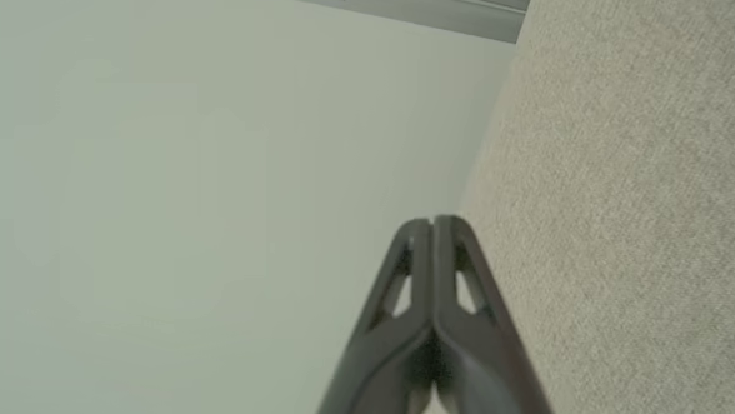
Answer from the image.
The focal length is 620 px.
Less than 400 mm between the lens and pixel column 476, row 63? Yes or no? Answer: no
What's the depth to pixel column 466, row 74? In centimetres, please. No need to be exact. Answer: 71 cm or so.
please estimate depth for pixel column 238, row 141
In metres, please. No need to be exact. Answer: It's roughly 0.73 m from the lens.
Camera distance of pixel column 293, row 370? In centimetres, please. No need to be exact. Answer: The depth is 95 cm.
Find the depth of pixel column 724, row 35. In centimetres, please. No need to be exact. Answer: Estimated at 19 cm.
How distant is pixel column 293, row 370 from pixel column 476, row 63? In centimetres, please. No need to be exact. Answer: Roughly 54 cm in a straight line.
